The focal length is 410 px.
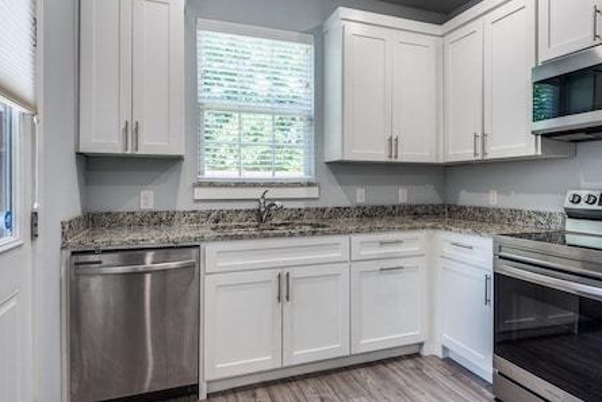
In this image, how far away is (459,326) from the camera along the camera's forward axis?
2641 millimetres

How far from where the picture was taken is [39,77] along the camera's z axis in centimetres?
169

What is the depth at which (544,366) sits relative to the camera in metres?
1.99

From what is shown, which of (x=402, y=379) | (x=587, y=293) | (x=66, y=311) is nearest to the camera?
(x=587, y=293)

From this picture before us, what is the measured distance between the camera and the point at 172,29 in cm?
251

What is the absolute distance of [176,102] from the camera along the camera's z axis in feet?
8.37

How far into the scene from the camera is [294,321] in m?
2.56

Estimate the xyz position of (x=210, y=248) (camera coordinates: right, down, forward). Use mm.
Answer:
(-503, 260, 2381)

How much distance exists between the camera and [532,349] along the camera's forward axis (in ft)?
6.78

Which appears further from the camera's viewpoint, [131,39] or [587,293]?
[131,39]

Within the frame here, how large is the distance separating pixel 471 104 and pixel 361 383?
6.53 ft

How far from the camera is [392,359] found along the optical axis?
286 centimetres

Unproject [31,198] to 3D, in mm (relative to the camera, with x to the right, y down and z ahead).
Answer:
(-1050, -17, 1694)

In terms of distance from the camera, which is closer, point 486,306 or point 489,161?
point 486,306

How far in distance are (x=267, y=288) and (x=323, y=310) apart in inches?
15.9

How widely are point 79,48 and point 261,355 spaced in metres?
2.05

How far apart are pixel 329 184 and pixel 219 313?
1.33 m

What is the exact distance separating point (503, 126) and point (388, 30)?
1.11 metres

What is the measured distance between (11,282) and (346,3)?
290 centimetres

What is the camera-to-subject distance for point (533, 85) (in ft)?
7.44

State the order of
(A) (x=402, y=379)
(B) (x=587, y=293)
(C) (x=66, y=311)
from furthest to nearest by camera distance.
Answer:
(A) (x=402, y=379)
(C) (x=66, y=311)
(B) (x=587, y=293)

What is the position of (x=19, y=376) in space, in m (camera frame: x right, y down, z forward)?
(-1.01, 0.63, 1.62)
